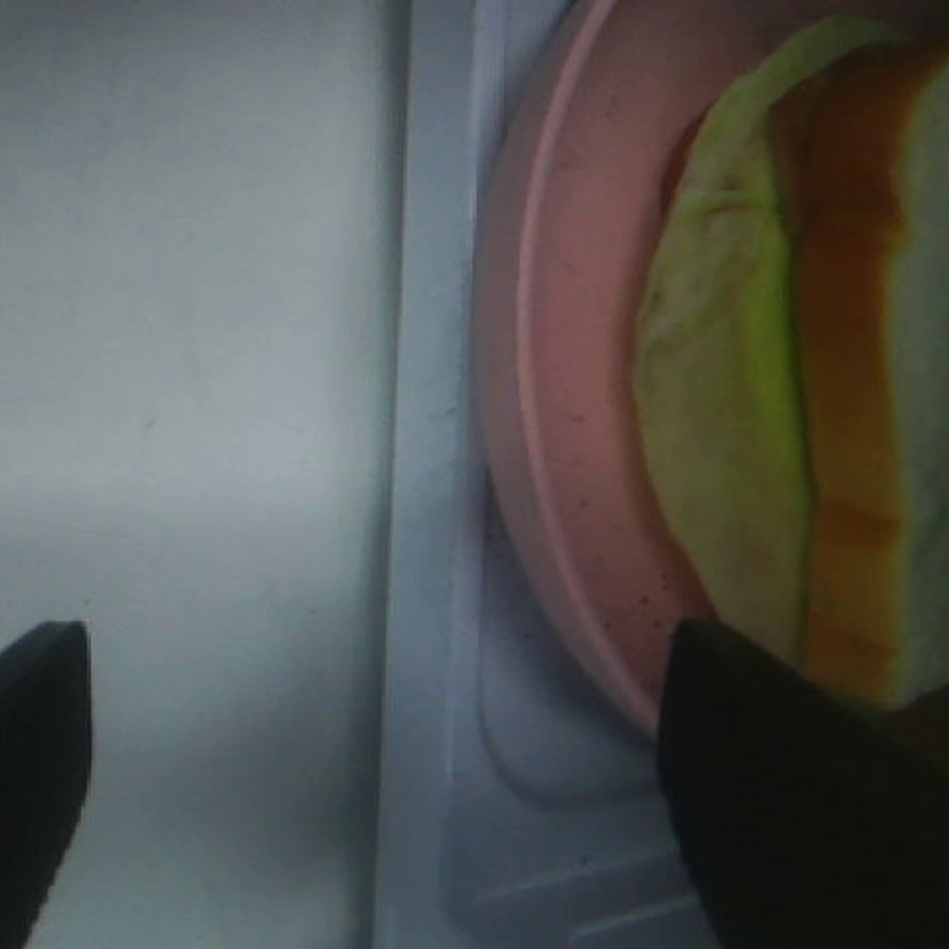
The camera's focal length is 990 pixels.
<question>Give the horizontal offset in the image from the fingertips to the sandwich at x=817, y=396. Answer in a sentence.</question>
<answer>I need to move sideways to line up with the sandwich at x=817, y=396, and the move is 0.09 metres to the right.</answer>
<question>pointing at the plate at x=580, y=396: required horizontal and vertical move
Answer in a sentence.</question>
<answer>To center the plate at x=580, y=396 on the tool axis, the gripper moves 0.04 metres to the right and 0.01 metres up.</answer>
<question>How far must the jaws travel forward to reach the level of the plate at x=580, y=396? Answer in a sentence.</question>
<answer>Counting only the direction the gripper points, the plate at x=580, y=396 is ahead of the jaw tips by 0.09 metres.</answer>
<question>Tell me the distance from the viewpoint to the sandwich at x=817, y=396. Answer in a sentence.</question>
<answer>The sandwich at x=817, y=396 lies at roughly 0.19 metres from the camera.</answer>
